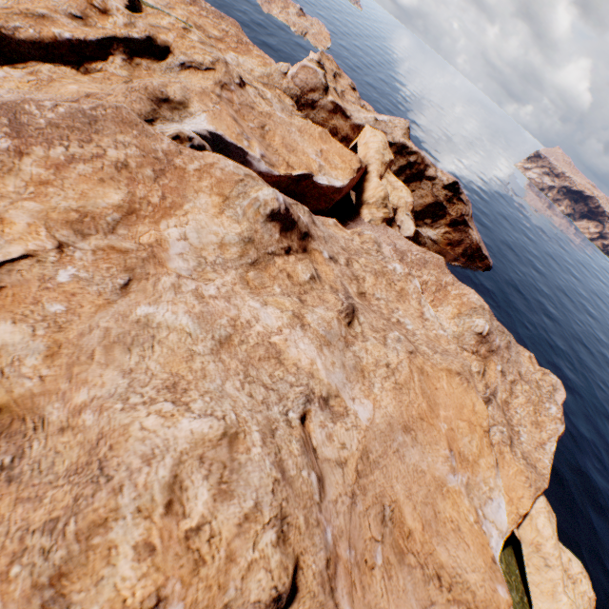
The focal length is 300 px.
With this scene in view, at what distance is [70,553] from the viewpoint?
797cm

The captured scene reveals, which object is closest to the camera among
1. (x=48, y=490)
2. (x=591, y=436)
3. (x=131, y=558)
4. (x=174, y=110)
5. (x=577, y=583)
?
(x=131, y=558)

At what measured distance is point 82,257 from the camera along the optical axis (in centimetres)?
1445

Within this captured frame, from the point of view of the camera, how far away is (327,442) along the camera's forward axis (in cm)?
1420

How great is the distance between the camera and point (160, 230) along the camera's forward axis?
1745 centimetres

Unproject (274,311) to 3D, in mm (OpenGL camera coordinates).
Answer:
(-1750, -417, -17781)

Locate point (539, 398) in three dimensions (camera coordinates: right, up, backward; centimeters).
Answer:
(2605, -1041, -3381)

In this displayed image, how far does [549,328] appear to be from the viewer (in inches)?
2532

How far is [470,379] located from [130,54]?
3855 centimetres

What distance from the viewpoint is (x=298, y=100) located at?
160 ft

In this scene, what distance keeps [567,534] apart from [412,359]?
35.2 meters

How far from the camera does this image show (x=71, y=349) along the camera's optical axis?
1205cm

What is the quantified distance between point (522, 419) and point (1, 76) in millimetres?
52682

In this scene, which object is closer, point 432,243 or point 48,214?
point 48,214

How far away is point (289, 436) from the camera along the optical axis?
41.9 feet

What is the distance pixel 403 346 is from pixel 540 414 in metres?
24.5

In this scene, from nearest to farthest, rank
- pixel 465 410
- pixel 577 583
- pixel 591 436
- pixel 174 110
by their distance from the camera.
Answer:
pixel 465 410 → pixel 174 110 → pixel 577 583 → pixel 591 436

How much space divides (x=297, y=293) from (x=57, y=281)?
40.6ft

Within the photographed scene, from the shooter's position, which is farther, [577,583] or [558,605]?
[577,583]

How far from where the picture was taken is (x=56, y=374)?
1127 centimetres

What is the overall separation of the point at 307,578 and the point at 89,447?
8.48 m

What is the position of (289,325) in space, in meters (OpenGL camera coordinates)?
(-0.85, -1.23, -17.45)

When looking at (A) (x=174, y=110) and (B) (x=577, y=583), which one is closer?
(A) (x=174, y=110)
